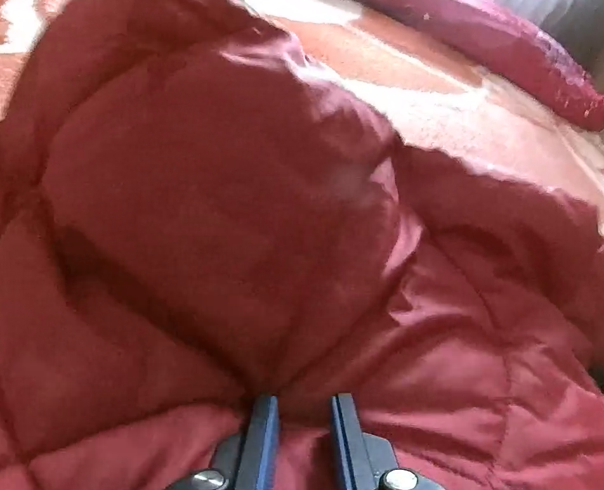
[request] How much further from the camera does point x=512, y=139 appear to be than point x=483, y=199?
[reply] approximately 14.1 inches
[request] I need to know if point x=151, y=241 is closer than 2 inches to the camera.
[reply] nope
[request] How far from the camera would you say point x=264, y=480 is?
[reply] approximately 2.9 inches
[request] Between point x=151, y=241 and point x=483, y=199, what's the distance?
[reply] approximately 5.2 inches
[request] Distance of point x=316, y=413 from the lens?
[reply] approximately 4.4 inches
